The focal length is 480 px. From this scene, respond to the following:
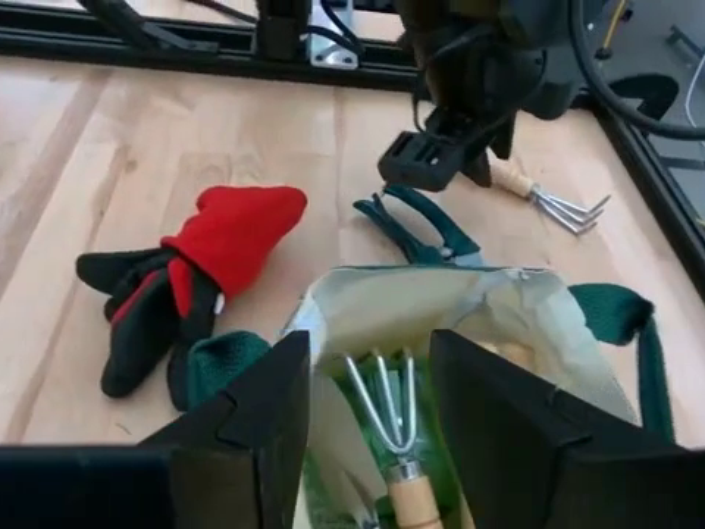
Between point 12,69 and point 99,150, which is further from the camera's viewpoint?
point 12,69

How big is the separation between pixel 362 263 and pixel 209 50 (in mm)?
295

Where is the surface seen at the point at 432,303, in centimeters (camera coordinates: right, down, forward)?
(3.4, 1.7, 20.6)

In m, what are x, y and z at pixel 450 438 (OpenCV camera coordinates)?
(0.019, 0.034, 0.094)

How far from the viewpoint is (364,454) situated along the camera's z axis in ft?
0.657

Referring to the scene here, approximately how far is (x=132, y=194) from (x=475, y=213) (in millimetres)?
293

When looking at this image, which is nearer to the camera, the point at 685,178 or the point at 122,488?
the point at 122,488

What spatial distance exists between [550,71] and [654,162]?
263mm

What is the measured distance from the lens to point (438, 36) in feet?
0.992

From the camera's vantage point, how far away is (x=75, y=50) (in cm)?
47.5

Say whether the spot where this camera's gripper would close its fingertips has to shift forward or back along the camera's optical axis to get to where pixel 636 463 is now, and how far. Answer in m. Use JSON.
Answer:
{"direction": "back", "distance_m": 0.062}

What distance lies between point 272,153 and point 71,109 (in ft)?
0.649

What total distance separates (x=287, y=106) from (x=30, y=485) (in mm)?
489

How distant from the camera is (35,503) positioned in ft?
0.114

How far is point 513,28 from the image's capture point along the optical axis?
242 millimetres

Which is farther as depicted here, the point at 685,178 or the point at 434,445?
the point at 685,178

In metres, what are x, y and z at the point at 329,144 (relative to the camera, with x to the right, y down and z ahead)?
(-0.023, -0.115, 0.460)

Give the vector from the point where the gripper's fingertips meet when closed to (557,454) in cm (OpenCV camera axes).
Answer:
(2.1, 0.4, -5.0)

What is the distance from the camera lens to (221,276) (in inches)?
11.57

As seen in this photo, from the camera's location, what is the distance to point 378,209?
39.2cm

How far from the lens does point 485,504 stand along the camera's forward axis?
80mm

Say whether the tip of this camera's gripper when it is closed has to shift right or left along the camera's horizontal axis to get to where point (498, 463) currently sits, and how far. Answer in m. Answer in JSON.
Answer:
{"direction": "right", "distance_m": 0.019}

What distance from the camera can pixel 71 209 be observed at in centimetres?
36.4

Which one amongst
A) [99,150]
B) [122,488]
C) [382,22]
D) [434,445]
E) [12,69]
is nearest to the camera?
[122,488]

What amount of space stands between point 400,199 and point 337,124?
0.129 metres

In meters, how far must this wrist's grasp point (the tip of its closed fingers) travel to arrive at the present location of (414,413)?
0.106

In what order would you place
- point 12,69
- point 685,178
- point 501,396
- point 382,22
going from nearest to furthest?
point 501,396 → point 12,69 → point 382,22 → point 685,178
